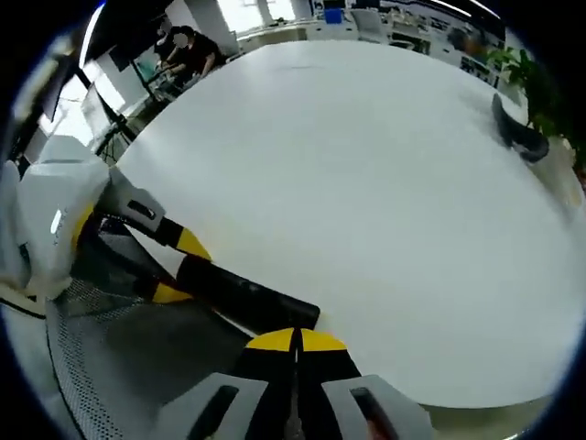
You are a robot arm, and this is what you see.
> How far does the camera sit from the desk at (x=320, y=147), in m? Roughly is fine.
0.22m
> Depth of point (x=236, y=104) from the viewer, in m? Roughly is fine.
0.34m
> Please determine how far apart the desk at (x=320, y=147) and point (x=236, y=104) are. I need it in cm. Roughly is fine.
26cm
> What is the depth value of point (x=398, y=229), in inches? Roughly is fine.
6in
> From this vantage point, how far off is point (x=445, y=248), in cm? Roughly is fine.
14cm
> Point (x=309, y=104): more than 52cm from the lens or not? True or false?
false
